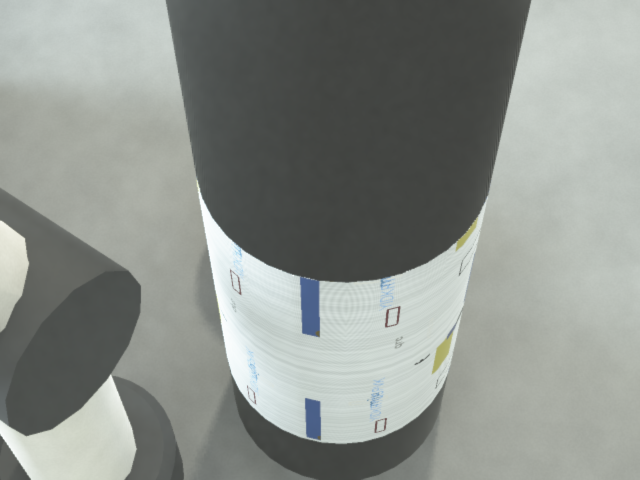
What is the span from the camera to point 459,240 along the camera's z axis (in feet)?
0.964

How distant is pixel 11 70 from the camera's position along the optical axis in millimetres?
536

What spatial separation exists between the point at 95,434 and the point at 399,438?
117mm

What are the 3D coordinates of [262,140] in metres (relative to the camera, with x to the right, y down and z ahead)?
(-0.013, -0.023, 0.242)

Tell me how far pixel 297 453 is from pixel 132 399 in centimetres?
6.6

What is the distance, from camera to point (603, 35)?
54.8 centimetres

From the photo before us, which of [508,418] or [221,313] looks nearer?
[221,313]

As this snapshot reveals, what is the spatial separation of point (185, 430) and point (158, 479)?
4.8 centimetres

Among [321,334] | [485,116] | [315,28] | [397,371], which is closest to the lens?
[315,28]

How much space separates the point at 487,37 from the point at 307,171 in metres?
0.052

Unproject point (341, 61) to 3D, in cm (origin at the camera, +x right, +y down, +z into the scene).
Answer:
(0.4, -3.7, 21.7)

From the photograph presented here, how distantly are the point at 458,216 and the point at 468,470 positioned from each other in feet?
0.560

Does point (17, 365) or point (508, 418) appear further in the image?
point (508, 418)

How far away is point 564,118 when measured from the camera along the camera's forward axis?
1.697ft

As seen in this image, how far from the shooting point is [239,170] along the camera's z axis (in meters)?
0.258

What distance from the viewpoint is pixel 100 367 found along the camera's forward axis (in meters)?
0.298

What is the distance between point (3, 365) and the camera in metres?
0.260

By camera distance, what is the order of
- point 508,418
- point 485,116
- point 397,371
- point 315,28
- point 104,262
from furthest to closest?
point 508,418, point 397,371, point 104,262, point 485,116, point 315,28

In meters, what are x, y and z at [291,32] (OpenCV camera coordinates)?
(-0.006, -0.043, 0.216)

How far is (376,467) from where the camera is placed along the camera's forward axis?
40.9 cm

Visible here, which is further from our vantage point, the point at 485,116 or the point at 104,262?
the point at 104,262

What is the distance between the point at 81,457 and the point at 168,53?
0.854ft

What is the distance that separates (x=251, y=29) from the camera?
22.0cm
